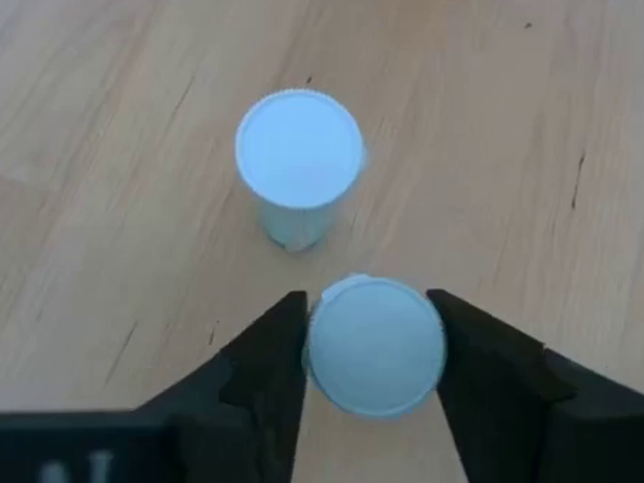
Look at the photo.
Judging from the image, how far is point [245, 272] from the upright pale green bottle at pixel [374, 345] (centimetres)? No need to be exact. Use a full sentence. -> The distance of point [245, 272] from the upright pale green bottle at pixel [374, 345] is about 7 cm.
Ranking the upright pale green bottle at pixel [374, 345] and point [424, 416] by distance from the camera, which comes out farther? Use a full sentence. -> As for the upright pale green bottle at pixel [374, 345] and point [424, 416], the farther away is point [424, 416].
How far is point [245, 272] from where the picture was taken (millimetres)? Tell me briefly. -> The distance from the camera to point [245, 272] is 150 mm.
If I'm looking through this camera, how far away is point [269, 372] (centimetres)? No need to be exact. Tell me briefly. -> Point [269, 372] appears at a camera distance of 7 cm.
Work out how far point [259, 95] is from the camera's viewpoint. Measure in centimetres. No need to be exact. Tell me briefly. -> The z-distance from the camera to point [259, 95] is 16 cm.
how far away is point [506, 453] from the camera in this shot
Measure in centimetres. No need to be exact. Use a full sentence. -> The estimated depth of point [506, 453] from the camera is 7 cm.
